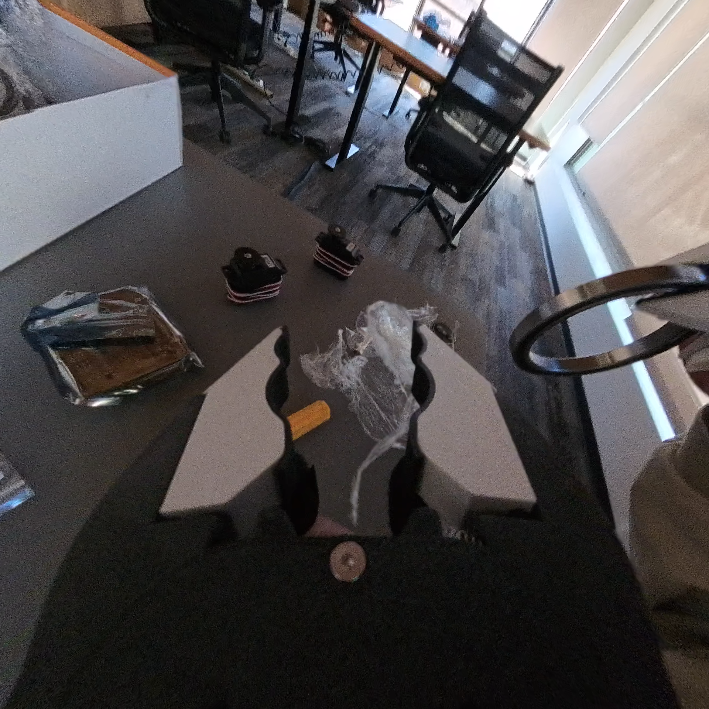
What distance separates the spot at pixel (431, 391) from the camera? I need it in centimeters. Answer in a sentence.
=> Looking through the camera, the spot at pixel (431, 391) is about 9.5 cm away.
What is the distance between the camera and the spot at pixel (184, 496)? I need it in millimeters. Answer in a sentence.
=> The distance between the lens and the spot at pixel (184, 496) is 63 mm.
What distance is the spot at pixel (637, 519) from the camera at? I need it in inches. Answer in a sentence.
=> From the viewpoint of this photo, the spot at pixel (637, 519) is 10.9 in away.
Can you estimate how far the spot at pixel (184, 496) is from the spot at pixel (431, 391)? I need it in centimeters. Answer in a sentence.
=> Measured in 3D, the distance from the spot at pixel (431, 391) to the spot at pixel (184, 496) is 7.1 cm.
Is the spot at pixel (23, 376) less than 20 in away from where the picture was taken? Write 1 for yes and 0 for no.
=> 1
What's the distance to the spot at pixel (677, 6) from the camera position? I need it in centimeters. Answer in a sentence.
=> The distance from the camera to the spot at pixel (677, 6) is 296.3 cm.
